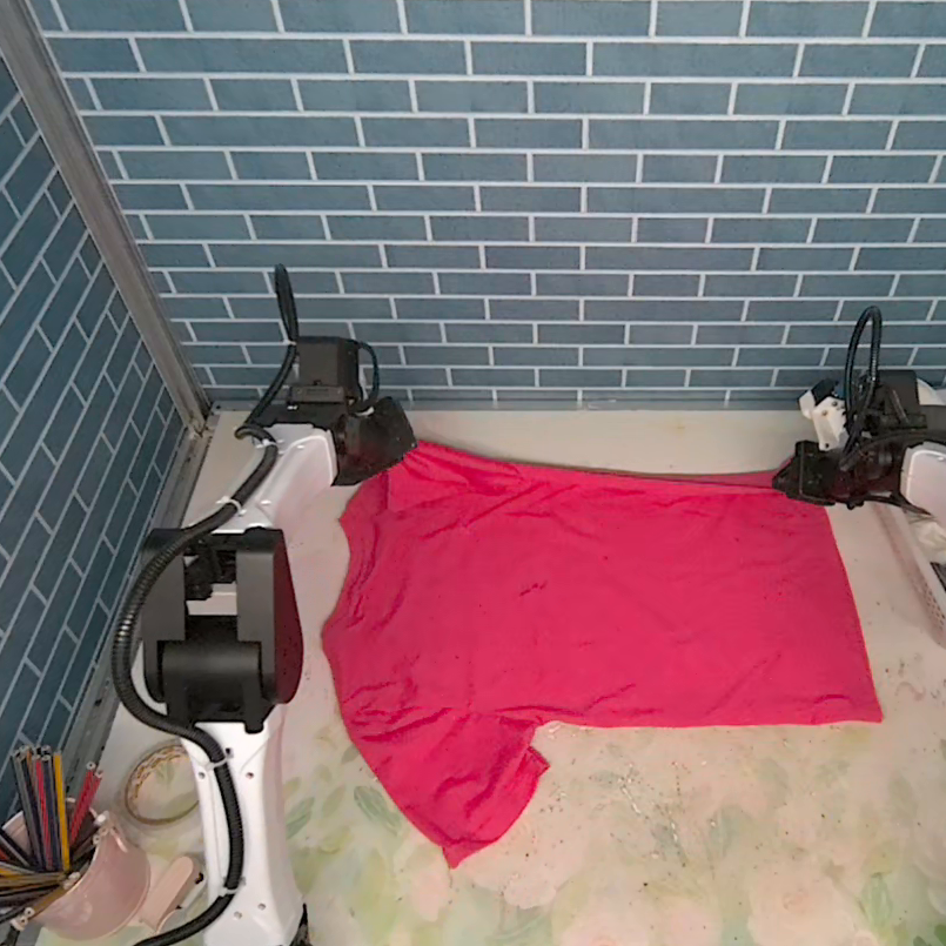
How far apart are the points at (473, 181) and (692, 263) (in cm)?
28.8
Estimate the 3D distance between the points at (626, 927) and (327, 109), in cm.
88.7
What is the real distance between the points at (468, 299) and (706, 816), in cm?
68.9
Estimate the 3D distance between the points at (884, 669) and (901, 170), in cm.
57.0
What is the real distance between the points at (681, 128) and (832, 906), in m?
0.81
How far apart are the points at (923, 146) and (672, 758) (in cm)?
73.3
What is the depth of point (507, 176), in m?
1.00
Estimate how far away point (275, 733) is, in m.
0.63
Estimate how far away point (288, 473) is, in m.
0.69
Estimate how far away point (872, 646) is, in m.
1.00
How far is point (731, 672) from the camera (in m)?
0.96
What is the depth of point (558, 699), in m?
0.98
